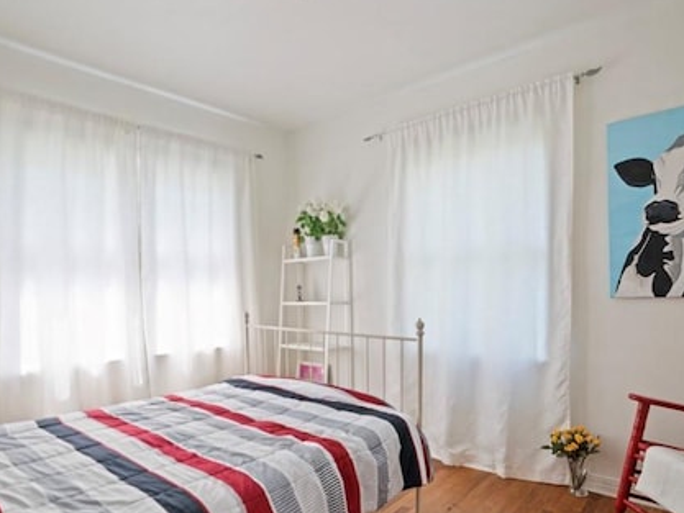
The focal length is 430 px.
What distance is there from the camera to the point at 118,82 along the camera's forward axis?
292 centimetres

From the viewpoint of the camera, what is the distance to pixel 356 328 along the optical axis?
11.4 ft

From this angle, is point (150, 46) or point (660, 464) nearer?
point (660, 464)

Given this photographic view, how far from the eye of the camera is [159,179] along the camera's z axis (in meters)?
3.04

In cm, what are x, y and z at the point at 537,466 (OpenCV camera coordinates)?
(115, 126, 256)

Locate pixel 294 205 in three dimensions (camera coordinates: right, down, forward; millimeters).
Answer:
(-465, -455, 4026)

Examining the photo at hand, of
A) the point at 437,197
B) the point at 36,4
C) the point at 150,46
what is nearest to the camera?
the point at 36,4

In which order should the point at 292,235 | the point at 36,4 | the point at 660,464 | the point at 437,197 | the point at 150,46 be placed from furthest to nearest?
the point at 292,235 → the point at 437,197 → the point at 150,46 → the point at 36,4 → the point at 660,464

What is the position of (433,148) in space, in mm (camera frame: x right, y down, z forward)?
(611, -726, 3089)

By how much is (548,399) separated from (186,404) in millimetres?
2059

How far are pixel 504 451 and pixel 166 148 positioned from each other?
305 centimetres

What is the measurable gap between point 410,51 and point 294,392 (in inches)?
85.6

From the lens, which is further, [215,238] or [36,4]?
[215,238]

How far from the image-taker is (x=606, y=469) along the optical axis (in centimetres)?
243

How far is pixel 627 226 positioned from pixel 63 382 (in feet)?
10.9

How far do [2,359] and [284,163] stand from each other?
2694 mm

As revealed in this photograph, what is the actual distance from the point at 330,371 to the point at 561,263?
5.91 feet

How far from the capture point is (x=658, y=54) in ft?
8.07

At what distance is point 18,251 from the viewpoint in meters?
2.32

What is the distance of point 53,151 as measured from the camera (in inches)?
99.4

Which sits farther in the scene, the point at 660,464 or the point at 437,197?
the point at 437,197

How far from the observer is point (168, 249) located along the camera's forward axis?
3.03 m

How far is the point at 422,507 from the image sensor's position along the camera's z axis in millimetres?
2234
